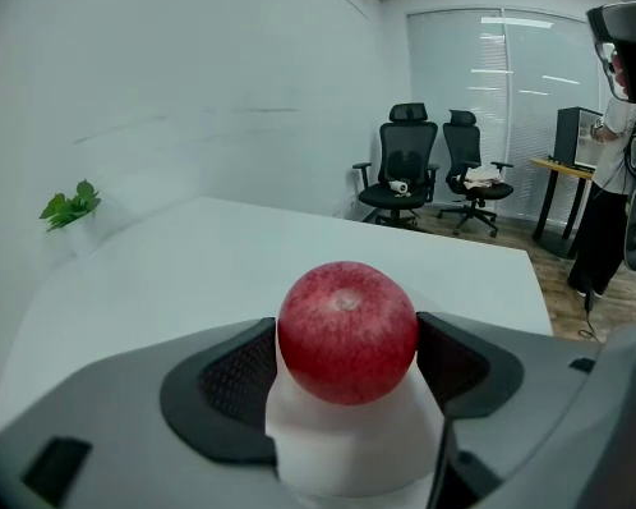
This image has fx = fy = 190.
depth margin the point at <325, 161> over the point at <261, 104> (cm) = 47.8
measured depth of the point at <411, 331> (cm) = 7.4
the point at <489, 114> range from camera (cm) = 121.8
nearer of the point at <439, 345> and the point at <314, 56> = point at <439, 345>
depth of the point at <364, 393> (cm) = 7.4
